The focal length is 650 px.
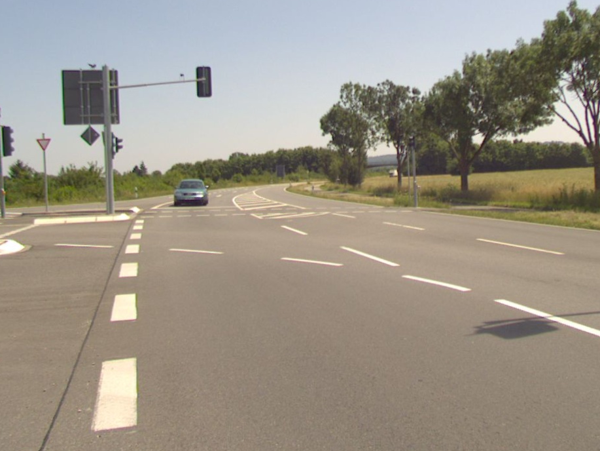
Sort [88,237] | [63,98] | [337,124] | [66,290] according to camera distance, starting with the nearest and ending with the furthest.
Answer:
[66,290] < [88,237] < [63,98] < [337,124]

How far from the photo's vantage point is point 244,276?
1015 cm

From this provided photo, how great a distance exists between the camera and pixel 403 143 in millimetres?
53458

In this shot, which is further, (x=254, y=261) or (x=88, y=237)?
(x=88, y=237)

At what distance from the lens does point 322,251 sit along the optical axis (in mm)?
13483

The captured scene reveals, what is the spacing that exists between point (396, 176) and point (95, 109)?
115 feet

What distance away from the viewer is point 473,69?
1598 inches

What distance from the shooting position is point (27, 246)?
1603cm

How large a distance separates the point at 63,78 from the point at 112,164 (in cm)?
402

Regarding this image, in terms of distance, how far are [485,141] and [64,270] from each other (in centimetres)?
3268

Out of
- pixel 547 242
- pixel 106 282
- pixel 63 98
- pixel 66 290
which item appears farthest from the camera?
pixel 63 98

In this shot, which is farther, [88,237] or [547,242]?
[88,237]

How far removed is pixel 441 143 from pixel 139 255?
3707cm

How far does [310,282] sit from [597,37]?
24.5 m

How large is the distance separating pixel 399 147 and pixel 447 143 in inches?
323

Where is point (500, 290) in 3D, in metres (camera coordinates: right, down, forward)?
(2.59, 0.81, 8.40)

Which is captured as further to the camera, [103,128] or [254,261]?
[103,128]

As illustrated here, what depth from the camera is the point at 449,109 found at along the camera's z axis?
149 feet

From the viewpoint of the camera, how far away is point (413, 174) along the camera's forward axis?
3043 cm

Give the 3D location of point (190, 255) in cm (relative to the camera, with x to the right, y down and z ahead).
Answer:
(-216, 57, 1313)

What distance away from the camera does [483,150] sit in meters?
44.0

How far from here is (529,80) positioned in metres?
33.7

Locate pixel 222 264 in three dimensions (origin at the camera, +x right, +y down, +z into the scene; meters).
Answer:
(-1.35, 0.66, 11.66)
